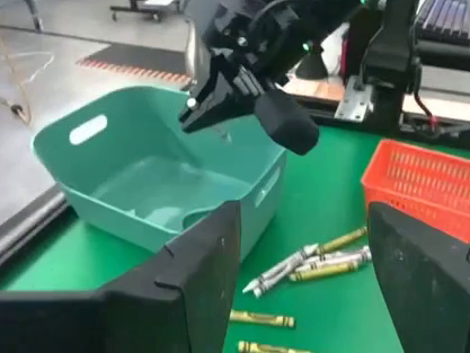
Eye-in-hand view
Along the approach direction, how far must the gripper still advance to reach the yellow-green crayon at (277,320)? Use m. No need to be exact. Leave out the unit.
0.18
